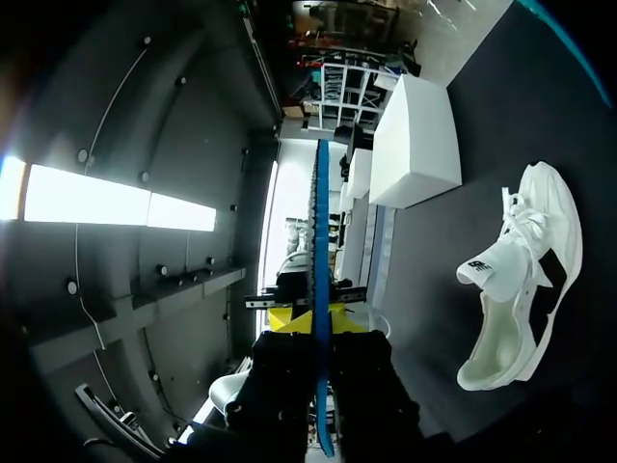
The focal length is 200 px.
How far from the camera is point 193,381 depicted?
2.78m

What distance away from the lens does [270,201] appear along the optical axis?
4.84 m

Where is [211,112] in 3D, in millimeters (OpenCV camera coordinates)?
(-1983, -2227, 2705)

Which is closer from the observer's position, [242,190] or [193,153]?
[193,153]

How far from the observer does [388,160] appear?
52.8 centimetres

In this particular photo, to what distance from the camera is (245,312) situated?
4.75m

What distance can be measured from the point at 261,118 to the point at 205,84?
6.630 ft

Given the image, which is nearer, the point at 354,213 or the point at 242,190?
the point at 354,213

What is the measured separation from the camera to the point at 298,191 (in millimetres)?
4755

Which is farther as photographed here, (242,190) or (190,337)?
(242,190)

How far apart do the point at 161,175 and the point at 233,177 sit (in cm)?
223.2

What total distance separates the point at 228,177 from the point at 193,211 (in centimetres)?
252.6

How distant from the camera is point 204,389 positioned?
3148 millimetres

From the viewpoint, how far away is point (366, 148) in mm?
3439

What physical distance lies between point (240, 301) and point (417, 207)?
5.12 m

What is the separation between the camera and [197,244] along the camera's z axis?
10.759 feet

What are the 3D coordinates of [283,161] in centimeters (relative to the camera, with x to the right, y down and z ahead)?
(-98.7, -192.0, 482.6)

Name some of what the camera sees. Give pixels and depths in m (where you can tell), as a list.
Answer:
- shoe (521, 280)
- white box (415, 145): 0.364 m
